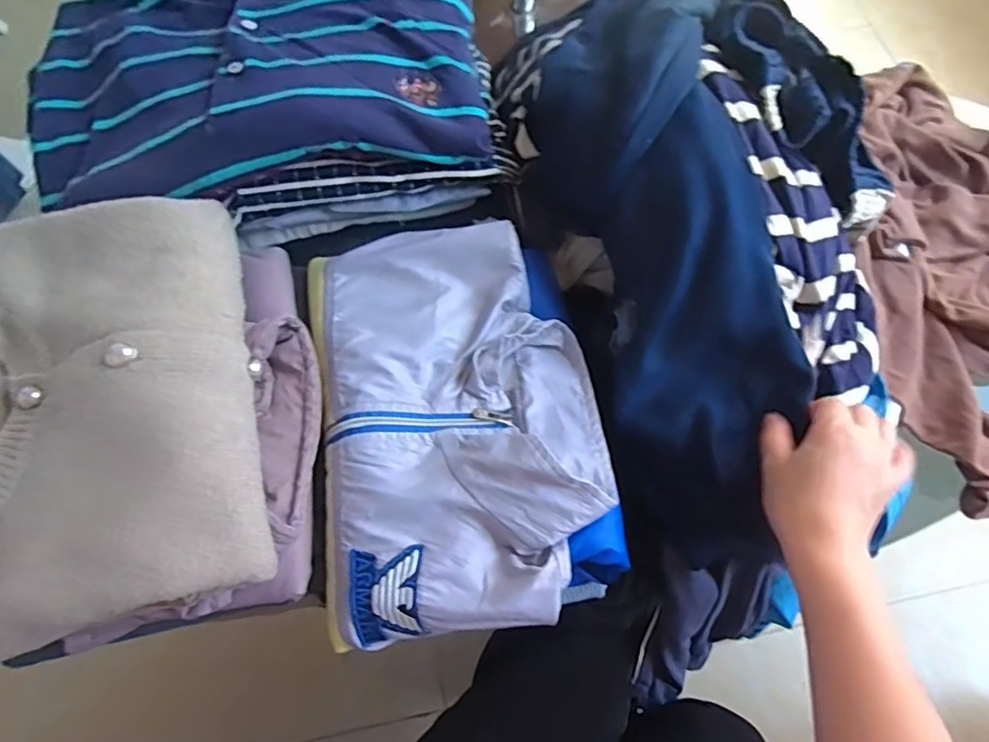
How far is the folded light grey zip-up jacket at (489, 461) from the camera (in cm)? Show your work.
Opposite edges: (424, 230), (484, 630)
True span ≈ 29.7 cm
Span in pixels = √((484 - 424)² + (630 - 230)²) = 404 px
Focal length ≈ 580 px
Depth = focal length × true span / span in pixels = 580 × 29.7 / 404 = 42.6 cm
